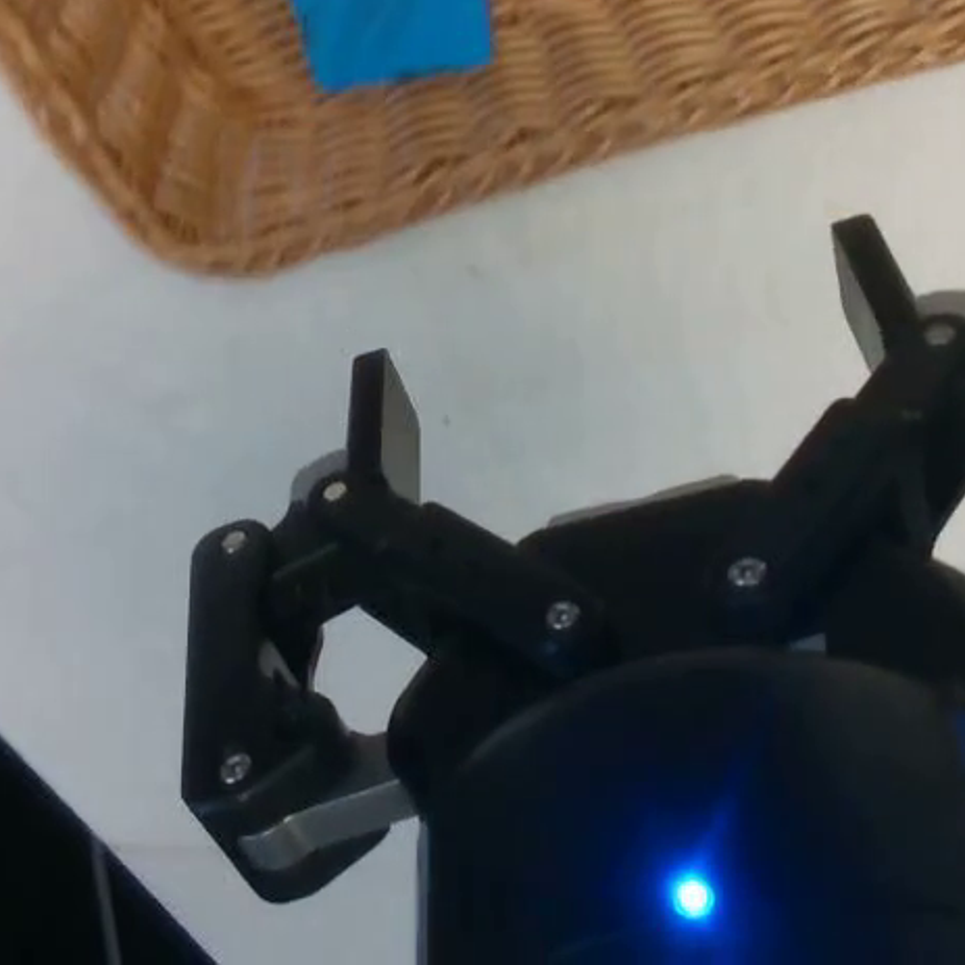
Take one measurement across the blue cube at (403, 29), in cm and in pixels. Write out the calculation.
Actual size ≈ 4.9 cm
Opposite edges: (301, 29), (488, 29)
Apparent size = 488 - 301 = 187 px
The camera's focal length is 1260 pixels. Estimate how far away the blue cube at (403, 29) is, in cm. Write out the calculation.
Distance = focal length * actual size / apparent size = 1260 * 4.9 / 187 = 33.0 cm
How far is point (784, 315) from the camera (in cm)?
46.6
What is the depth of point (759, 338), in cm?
47.3
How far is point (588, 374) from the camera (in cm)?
48.7
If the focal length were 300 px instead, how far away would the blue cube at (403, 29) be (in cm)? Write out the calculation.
Distance = focal length * actual size / apparent size = 300 * 4.9 / 187 = 7.9 cm
